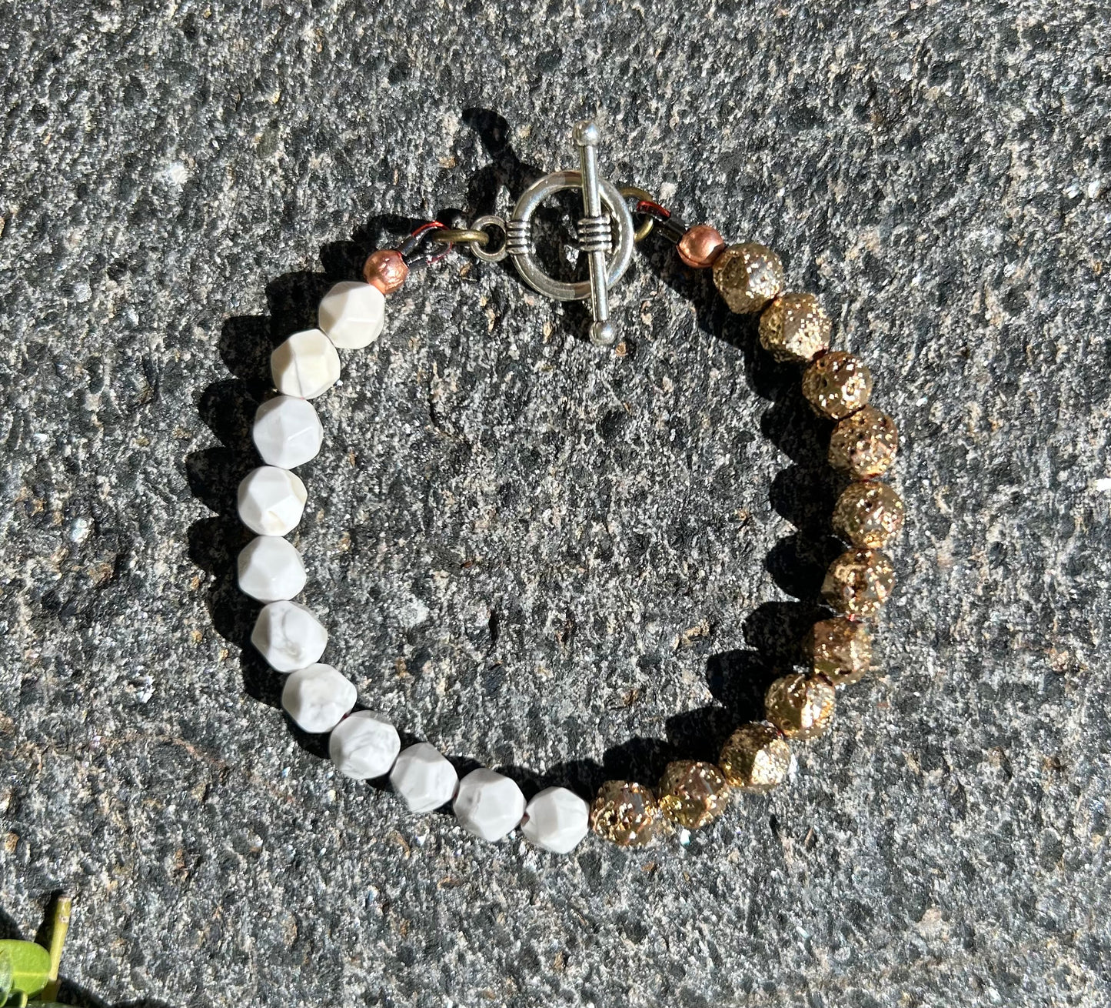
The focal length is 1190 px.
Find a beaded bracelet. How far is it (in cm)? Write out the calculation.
Position in the image: (604, 262)
Endpoints: (287, 712), (849, 355)
Size in the image = √((849 − 287)² + (712 − 355)²) = 666 px
True size ≈ 7.6 cm
Depth = focal length × true size ÷ size in the image = 1190 × 7.6 ÷ 666 = 13.6 cm
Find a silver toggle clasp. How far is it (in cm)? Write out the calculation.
Position in the image: (588, 235)
Endpoints: (574, 127), (597, 345)
Size in the image = √((597 − 574)² + (345 − 127)²) = 219 px
True size ≈ 2.5 cm
Depth = focal length × true size ÷ size in the image = 1190 × 2.5 ÷ 219 = 13.6 cm
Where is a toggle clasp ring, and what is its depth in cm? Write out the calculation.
Position in the image: (530, 255)
Endpoints: (537, 292), (606, 179)
Size in the image = √((606 − 537)² + (292 − 179)²) = 132 px
True size ≈ 1.5 cm
Depth = focal length × true size ÷ size in the image = 1190 × 1.5 ÷ 132 = 13.5 cm
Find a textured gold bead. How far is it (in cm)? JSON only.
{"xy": [748, 275], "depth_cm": 13.4}
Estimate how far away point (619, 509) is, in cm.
14.0
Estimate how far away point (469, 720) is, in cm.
14.1
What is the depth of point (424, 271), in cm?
14.2
